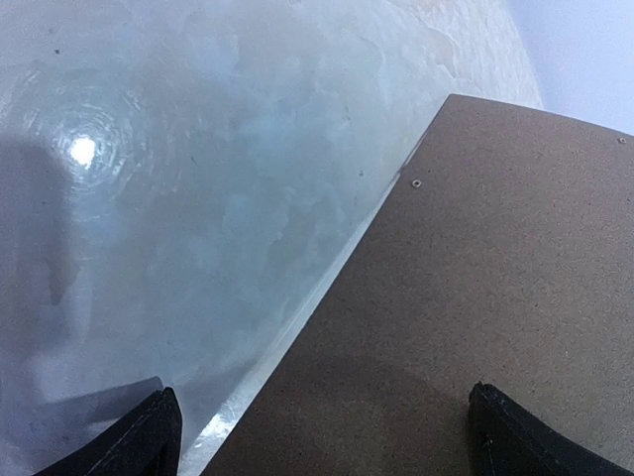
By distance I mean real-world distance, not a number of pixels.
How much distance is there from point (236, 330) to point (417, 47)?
17.5 cm

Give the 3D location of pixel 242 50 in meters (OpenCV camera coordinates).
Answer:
(-0.025, -0.063, 0.104)

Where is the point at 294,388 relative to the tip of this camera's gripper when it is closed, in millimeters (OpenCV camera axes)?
(-9, 1, 18)

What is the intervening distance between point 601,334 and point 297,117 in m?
0.135

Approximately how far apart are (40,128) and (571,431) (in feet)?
0.563

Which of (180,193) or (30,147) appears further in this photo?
(180,193)

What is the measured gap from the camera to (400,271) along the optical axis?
0.428ft

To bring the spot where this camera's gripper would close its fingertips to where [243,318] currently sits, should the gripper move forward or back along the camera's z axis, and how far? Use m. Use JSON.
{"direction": "forward", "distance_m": 0.025}

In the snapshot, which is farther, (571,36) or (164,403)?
(571,36)

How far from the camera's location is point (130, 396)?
92mm

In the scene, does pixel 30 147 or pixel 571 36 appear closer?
pixel 30 147

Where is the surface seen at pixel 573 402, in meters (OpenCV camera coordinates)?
(0.078, 0.050, 0.078)

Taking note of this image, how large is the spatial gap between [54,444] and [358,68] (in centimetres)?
18.5

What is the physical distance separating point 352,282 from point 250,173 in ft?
0.187

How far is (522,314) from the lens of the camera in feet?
0.335

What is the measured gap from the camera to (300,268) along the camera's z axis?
0.444ft

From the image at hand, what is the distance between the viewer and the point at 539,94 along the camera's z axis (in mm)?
404

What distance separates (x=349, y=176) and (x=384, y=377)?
0.083 meters

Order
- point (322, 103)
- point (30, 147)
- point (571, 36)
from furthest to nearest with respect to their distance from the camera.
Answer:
point (571, 36) > point (322, 103) > point (30, 147)

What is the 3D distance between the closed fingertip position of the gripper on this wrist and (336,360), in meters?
0.023

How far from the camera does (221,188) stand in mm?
108

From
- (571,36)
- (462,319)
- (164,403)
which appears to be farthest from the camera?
(571,36)

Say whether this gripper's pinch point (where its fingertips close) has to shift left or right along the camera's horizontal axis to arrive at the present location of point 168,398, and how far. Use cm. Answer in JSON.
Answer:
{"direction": "left", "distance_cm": 4.5}

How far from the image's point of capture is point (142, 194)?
0.090 metres

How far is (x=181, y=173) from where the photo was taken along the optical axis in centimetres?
9.8

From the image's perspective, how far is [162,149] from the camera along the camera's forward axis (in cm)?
9.2

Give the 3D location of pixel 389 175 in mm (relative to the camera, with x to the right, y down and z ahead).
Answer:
(35, -31, 168)
